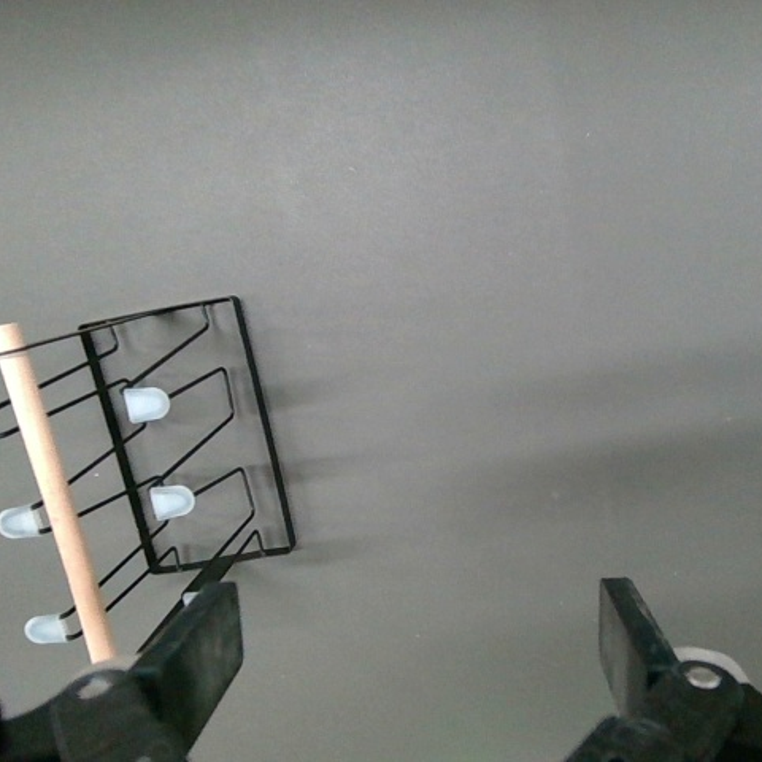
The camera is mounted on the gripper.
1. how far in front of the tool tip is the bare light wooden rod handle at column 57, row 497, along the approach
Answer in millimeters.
188 millimeters.
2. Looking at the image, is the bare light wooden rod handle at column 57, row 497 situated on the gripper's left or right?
Left.
